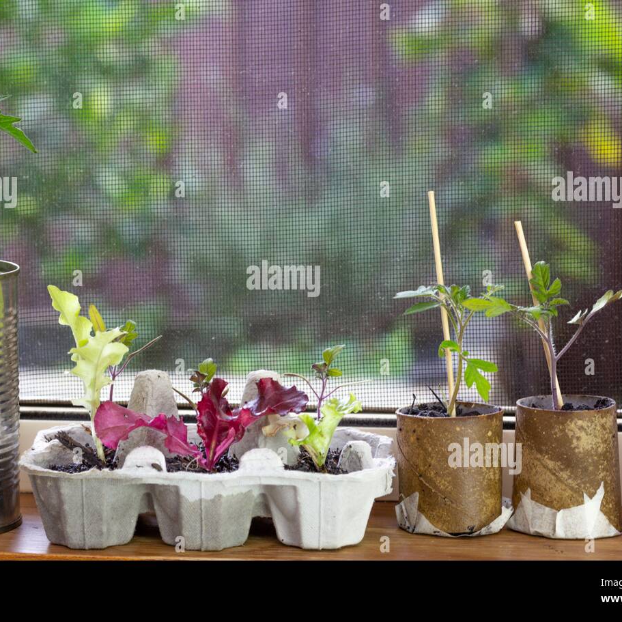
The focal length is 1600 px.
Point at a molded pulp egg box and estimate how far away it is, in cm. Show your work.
Location: (207, 492)
Edges: (31, 482), (390, 487)
Apparent span = sqrt((390 - 31)^2 + (487 - 482)^2) = 359 px
Physical span ≈ 14.6 cm
Depth = focal length * physical span / apparent span = 1600 * 14.6 / 359 = 65.1 cm
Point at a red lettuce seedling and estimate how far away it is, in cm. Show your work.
Location: (209, 420)
Edges: (99, 437), (306, 403)
Apparent span = sqrt((306 - 99)^2 + (437 - 403)^2) = 210 px
Physical span ≈ 8.7 cm
Depth = focal length * physical span / apparent span = 1600 * 8.7 / 210 = 66.3 cm
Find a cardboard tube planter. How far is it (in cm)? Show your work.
Location: (567, 470)
Edges: (564, 396), (569, 538)
Apparent span = sqrt((569 - 564)^2 + (538 - 396)^2) = 142 px
Physical span ≈ 5.9 cm
Depth = focal length * physical span / apparent span = 1600 * 5.9 / 142 = 66.5 cm
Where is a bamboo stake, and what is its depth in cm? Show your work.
Location: (440, 282)
Edges: (430, 190), (451, 397)
Apparent span = sqrt((451 - 430)^2 + (397 - 190)^2) = 208 px
Physical span ≈ 8.8 cm
Depth = focal length * physical span / apparent span = 1600 * 8.8 / 208 = 67.7 cm
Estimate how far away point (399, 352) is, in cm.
73.1
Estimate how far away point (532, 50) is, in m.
0.705
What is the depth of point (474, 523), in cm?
66.4
